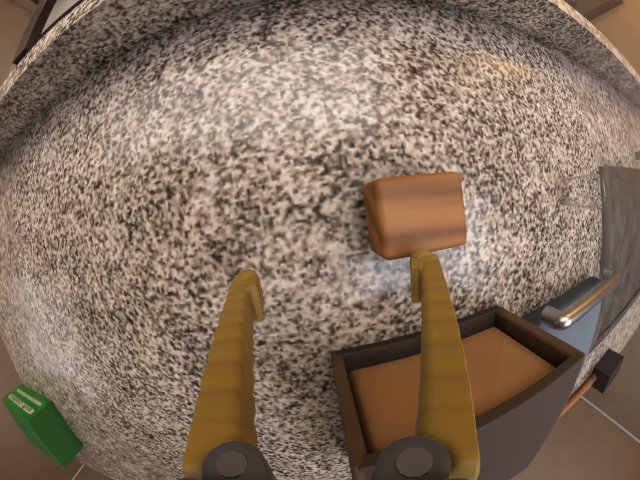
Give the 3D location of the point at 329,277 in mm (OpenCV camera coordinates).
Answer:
(11, 44, 287)

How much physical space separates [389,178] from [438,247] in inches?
3.34

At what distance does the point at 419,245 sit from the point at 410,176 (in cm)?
6.7

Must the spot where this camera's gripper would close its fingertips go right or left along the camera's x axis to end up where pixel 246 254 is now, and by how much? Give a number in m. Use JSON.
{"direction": "left", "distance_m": 0.100}

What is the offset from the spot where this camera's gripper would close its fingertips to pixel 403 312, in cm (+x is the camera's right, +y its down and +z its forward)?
(9.4, 5.7, 6.8)

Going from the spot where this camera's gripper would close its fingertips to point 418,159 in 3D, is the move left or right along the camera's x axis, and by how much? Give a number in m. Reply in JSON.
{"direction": "right", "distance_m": 0.106}

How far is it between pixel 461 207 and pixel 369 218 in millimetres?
100

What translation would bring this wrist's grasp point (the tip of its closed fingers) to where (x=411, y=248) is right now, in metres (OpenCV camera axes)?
(0.074, -0.029, -0.004)

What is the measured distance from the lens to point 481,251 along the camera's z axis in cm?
29.5

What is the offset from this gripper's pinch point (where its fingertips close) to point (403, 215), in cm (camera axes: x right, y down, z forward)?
(6.4, -6.0, -0.9)

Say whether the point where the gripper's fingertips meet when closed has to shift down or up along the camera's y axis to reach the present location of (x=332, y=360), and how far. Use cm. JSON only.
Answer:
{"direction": "down", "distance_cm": 11.0}

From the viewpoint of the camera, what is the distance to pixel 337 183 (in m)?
0.274

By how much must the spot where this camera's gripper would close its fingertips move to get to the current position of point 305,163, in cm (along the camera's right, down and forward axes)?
(-3.1, -12.4, 3.9)

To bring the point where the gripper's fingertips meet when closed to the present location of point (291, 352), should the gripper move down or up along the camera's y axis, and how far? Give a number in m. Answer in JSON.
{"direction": "down", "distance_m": 0.109}

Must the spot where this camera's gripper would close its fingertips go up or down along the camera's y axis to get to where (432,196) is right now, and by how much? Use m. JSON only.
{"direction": "up", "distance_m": 0.080}

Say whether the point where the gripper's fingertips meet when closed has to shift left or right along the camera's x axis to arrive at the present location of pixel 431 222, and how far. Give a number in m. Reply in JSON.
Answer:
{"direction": "right", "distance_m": 0.095}

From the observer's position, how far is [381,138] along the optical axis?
27.0 cm

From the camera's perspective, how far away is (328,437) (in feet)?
1.058

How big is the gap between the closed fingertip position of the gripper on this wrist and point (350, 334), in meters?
0.110

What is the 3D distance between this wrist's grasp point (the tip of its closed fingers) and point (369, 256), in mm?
74
